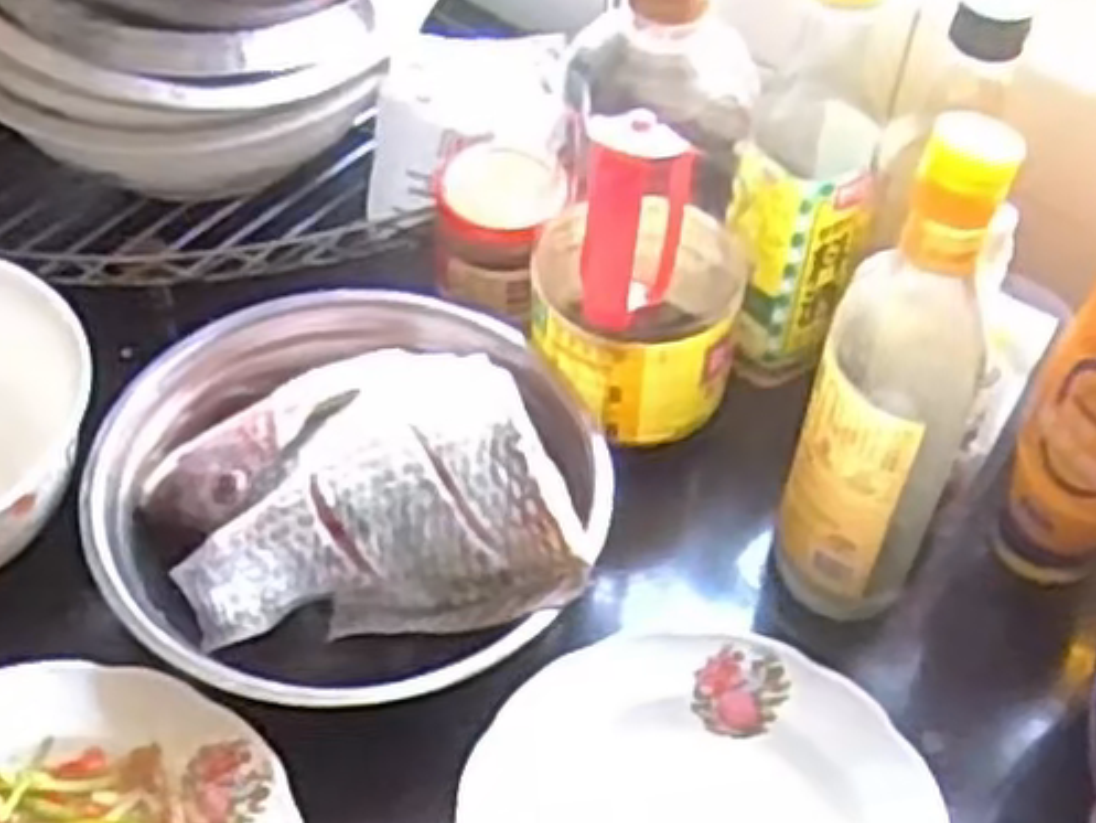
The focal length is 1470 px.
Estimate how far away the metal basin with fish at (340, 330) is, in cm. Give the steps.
Opposite edges: (77, 498), (614, 498)
Actual size ≈ 24.4 cm
Size in the image = 614 - 77 = 537 px
Distance = focal length · actual size / size in the image = 1470 · 24.4 / 537 = 66.8 cm
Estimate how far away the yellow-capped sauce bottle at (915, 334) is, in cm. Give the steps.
Opposite edges: (970, 111), (834, 618)
Actual size ≈ 21.9 cm
Size in the image = √((970 - 834)² + (618 - 111)²) = 525 px
Distance = focal length · actual size / size in the image = 1470 · 21.9 / 525 = 61.3 cm
